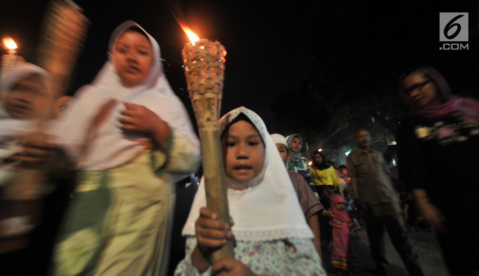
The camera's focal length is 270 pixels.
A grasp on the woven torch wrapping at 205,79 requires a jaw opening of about 8.4 cm.
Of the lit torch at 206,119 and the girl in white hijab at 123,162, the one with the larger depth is the girl in white hijab.
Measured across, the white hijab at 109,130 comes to 38.5 cm.
